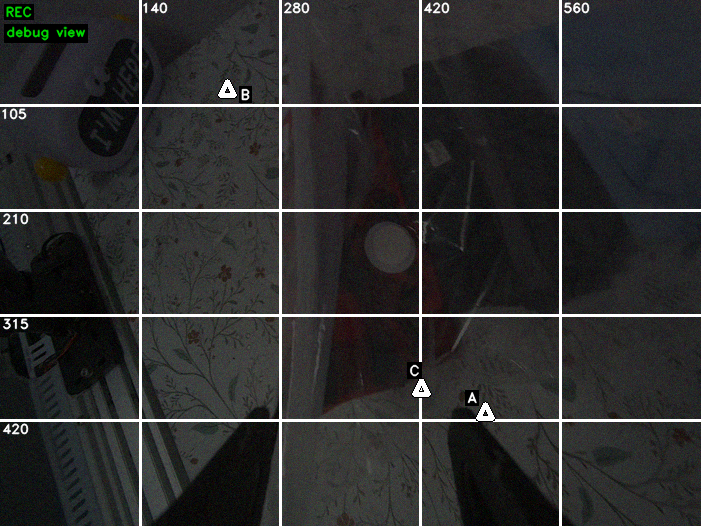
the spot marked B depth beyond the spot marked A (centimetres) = 16.6
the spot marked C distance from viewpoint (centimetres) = 30.1
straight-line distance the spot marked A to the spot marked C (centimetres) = 6.2
